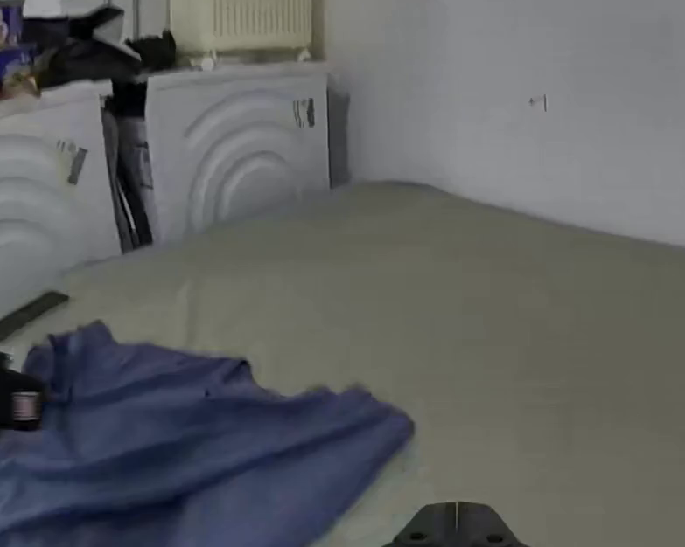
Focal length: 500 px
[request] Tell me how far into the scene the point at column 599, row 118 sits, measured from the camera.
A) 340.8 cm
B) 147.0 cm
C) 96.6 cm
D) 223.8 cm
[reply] C
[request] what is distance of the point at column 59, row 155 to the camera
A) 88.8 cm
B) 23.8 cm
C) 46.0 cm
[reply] A
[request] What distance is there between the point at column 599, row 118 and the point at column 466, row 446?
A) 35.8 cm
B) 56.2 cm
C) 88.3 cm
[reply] C
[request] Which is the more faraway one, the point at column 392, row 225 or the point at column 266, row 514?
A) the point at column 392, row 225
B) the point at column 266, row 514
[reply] A
